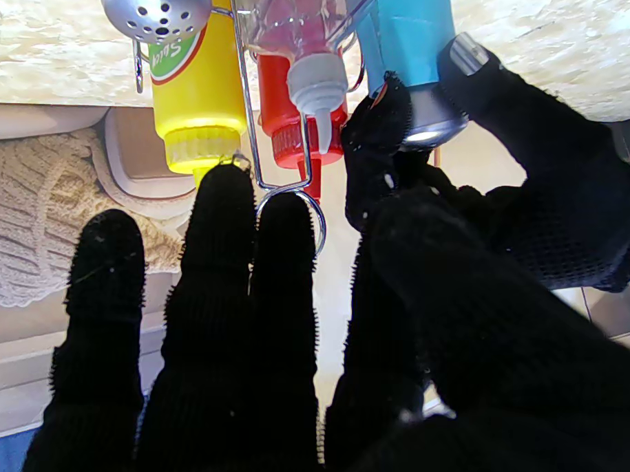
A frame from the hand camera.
The camera sees pixel 617,124 at a depth of 94.8 cm.
Pixel 87,200 is at a depth of 37.0 cm.
Pixel 142,231 and pixel 405,41 sit about 33.5 cm from each other.
The camera sees pixel 477,130 at a depth of 72.3 cm.
Pixel 405,41 has a depth from the camera of 16.2 cm.
As for pixel 532,223 and pixel 142,231, the farther away is pixel 142,231.
Pixel 103,423 and pixel 617,124 are 118.7 cm apart.
